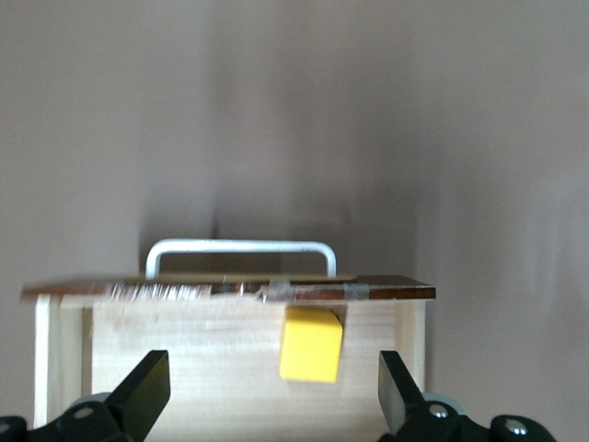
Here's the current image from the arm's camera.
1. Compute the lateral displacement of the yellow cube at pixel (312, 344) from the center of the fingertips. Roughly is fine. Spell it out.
two centimetres right
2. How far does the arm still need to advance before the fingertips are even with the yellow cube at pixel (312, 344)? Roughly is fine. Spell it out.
fourteen centimetres
